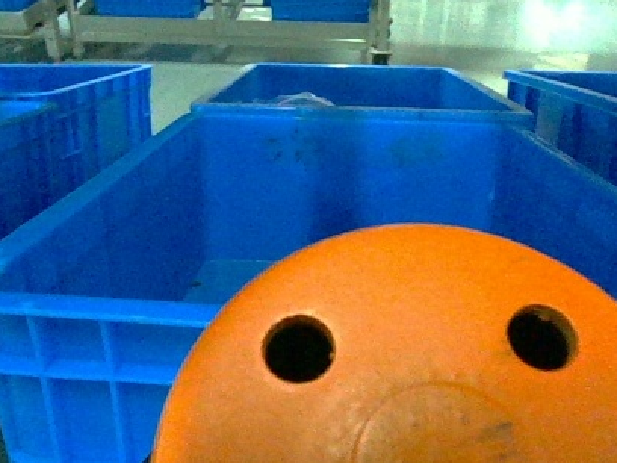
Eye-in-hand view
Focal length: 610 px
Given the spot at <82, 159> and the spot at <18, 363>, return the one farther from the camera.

The spot at <82, 159>.

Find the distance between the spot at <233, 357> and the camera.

About 7 cm.

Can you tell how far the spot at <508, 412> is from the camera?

About 7 cm.

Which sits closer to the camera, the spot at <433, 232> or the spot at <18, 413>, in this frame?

The spot at <433, 232>.

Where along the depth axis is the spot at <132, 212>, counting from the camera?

About 40 cm.

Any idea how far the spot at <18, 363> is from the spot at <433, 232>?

About 19 cm.

